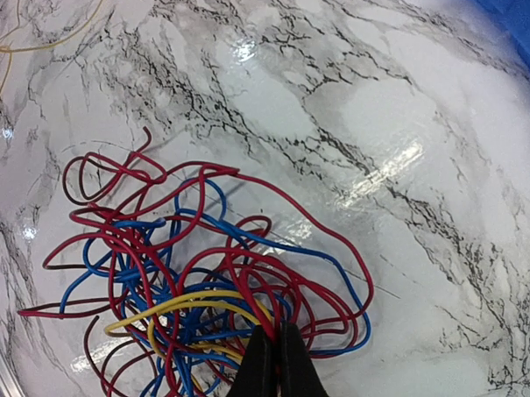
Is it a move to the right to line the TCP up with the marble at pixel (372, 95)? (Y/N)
Y

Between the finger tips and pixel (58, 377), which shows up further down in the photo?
In the photo, pixel (58, 377) appears further down.

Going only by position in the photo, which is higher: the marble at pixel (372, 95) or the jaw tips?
The marble at pixel (372, 95) is higher in the photo.

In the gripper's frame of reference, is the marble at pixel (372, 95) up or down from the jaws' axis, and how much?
Move the gripper 6.7 cm up.

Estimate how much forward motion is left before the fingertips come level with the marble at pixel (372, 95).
The marble at pixel (372, 95): 7.7 cm.

